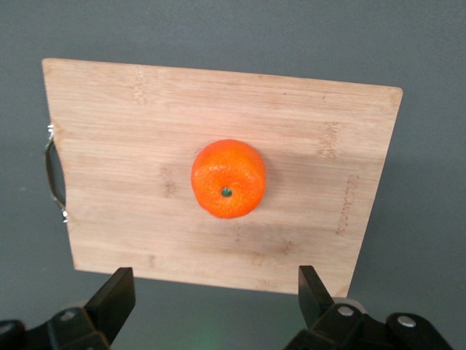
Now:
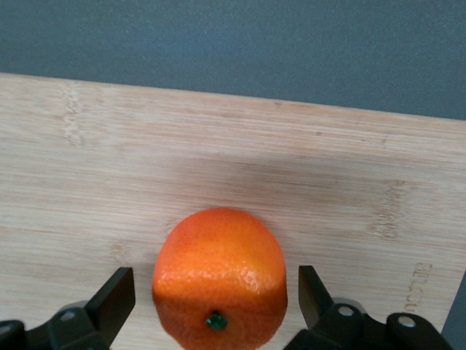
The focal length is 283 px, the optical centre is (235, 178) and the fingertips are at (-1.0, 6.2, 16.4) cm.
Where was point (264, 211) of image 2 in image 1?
[254, 142]
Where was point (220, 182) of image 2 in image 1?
[227, 125]
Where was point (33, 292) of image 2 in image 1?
[112, 200]
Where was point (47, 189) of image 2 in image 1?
[123, 132]
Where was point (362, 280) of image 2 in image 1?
[316, 187]
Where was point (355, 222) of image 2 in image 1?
[309, 149]
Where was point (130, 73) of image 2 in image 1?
[171, 59]
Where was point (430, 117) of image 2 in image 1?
[351, 82]
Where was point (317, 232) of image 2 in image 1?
[286, 156]
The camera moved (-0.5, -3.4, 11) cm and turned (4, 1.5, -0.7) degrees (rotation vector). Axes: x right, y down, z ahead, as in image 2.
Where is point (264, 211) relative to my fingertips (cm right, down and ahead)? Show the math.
Same point in image 1: (254, 142)
Lens distortion: small
Without the rotation = (254, 142) rotated by (-4, -1.5, 0.7) degrees = (247, 162)
Disparity in y = 162 - 211 = -49 px
Pixels from centre = 162 - 178 = -16 px
Depth = (focal length * move down - pixels from centre * move ahead) / disparity = (283 * (-3.4) - (-16) * 11) / (-49) = (-962.2 - (-176)) / (-49) = -786.2 / (-49) = 16.0 cm
Right of the camera = (x - centre x) * depth / focal length = (264 - 235) * 16.0 / 283 = 1.6 cm
Down from the camera = (y - centre y) * depth / focal length = (211 - 178) * 16.0 / 283 = 1.9 cm
From the fingertips = (right, down, depth) - fingertips = (1.6, 1.9, 16.0) - (-1.0, 6.2, 16.4) = (2.6, -4.3, -0.4) cm
Would closing now pinch that exact spot? no
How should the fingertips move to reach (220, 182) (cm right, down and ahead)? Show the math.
Same point in image 1: (227, 125)
Lens distortion: small
Without the rotation = (227, 125) rotated by (-4, -1.5, 0.7) degrees = (220, 145)
Disparity in y = 145 - 182 = -37 px
Pixels from centre = 145 - 178 = -33 px
Depth = (focal length * move down - pixels from centre * move ahead) / disparity = (283 * (-3.4) - (-33) * 11) / (-37) = (-962.2 - (-363)) / (-37) = -599.2 / (-37) = 16.2 cm
Right of the camera = (x - centre x) * depth / focal length = (220 - 235) * 16.2 / 283 = -0.9 cm
Down from the camera = (y - centre y) * depth / focal length = (182 - 178) * 16.2 / 283 = 0.2 cm
From the fingertips = (right, down, depth) - fingertips = (-0.9, 0.2, 16.2) - (-1.0, 6.2, 16.4) = (0.1, -6.0, -0.2) cm
Would closing now pinch that exact spot? no
